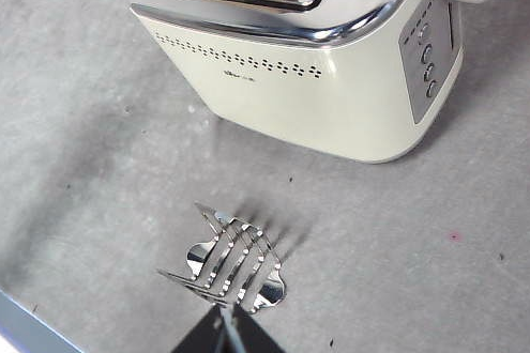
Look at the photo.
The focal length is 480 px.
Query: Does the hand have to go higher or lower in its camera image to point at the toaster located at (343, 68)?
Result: up
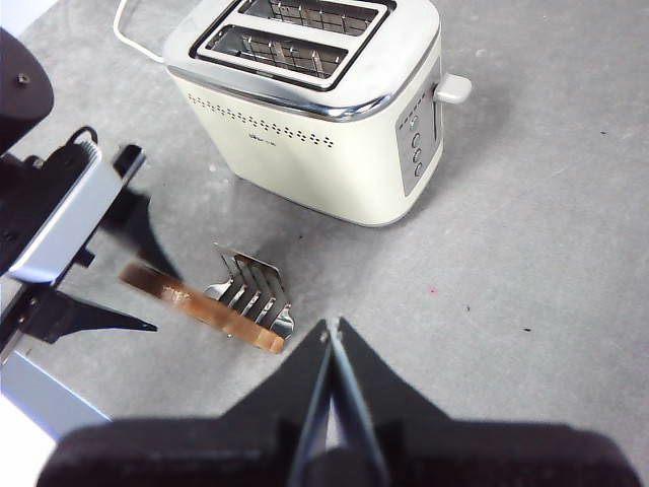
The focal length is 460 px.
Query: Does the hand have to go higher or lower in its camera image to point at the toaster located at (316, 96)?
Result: up
